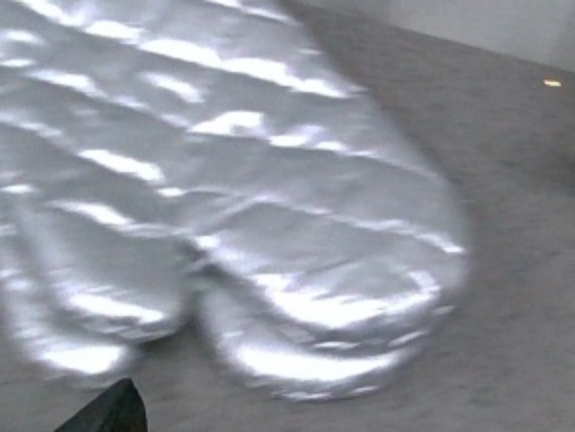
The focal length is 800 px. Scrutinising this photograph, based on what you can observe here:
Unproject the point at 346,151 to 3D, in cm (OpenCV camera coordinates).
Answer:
(2.4, -2.6, 32.5)

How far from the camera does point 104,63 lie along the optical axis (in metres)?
0.356

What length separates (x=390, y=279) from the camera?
27.8cm

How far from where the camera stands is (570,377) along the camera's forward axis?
323mm

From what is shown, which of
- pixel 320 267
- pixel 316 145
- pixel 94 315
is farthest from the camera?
pixel 316 145

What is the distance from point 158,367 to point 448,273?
11.2cm

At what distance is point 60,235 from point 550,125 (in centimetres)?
27.1

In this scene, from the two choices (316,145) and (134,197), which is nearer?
(134,197)

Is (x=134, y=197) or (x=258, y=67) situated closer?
(x=134, y=197)

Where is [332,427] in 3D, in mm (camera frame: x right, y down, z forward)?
(17, 79, 295)

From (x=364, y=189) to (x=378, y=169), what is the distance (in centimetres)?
1.3

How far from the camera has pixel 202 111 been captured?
34.8cm

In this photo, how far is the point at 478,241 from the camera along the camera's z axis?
1.196 feet

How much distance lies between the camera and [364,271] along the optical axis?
0.281 m

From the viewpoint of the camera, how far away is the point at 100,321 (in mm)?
261

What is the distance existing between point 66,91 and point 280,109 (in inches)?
3.38

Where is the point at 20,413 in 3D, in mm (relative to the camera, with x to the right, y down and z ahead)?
(-91, 68, 284)

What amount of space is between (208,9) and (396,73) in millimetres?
110

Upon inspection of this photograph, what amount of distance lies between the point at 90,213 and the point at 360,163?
0.338ft

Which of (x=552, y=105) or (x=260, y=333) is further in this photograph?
(x=552, y=105)

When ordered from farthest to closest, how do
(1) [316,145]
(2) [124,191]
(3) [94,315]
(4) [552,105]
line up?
(4) [552,105] → (1) [316,145] → (2) [124,191] → (3) [94,315]

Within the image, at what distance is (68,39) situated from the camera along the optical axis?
1.190 feet

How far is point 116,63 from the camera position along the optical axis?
35.8cm
